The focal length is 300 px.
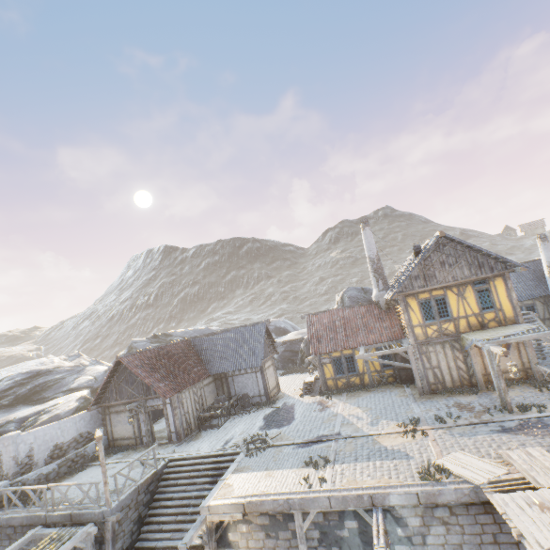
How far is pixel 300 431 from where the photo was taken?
16227 mm

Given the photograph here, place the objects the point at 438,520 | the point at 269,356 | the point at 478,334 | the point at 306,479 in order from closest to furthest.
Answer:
the point at 438,520
the point at 306,479
the point at 478,334
the point at 269,356

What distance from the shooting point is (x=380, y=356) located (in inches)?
824

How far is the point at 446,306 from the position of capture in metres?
17.2

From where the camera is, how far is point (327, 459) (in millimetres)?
12290

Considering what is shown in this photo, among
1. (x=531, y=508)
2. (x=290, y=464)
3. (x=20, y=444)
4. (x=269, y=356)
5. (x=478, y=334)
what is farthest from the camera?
(x=269, y=356)

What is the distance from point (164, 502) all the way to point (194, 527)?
201 inches

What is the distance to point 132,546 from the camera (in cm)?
1327

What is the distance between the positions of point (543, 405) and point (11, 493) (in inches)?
965

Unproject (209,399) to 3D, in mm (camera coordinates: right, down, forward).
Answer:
(-4906, 9386, 22505)

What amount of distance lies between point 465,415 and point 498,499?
641 cm

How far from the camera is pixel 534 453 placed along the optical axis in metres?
9.54

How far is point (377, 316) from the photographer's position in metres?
22.3

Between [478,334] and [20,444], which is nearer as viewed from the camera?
[478,334]

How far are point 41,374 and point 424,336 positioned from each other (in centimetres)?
3544

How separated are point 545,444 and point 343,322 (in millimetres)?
13357

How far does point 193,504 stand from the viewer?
46.0 feet

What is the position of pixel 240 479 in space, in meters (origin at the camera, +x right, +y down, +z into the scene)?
(-1.47, 8.76, 12.78)

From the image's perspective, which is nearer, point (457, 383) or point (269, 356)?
point (457, 383)

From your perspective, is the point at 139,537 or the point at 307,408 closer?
the point at 139,537

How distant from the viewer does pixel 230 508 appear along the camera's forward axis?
1111 centimetres

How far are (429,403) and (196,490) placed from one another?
12.6 meters

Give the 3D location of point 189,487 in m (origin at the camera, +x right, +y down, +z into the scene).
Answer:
(-4.21, 10.54, 14.81)
